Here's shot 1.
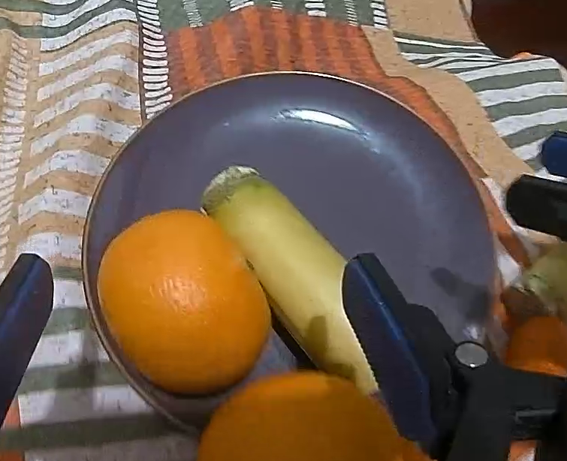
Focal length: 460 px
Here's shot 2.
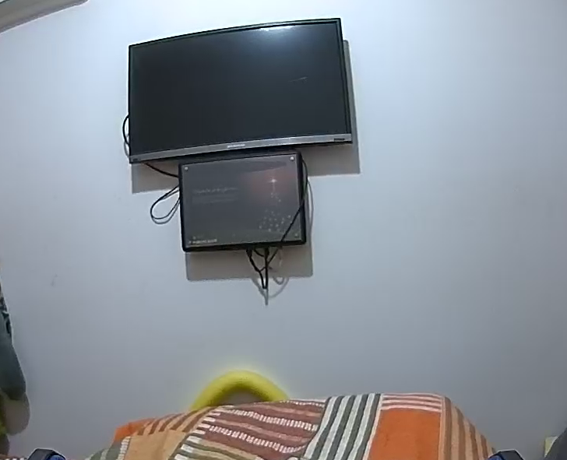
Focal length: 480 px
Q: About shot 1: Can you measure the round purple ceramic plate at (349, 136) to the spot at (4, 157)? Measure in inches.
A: About 8 inches.
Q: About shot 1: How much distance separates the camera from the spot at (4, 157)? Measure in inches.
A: I'd estimate 9 inches.
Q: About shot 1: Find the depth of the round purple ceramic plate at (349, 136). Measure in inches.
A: Maybe 10 inches.
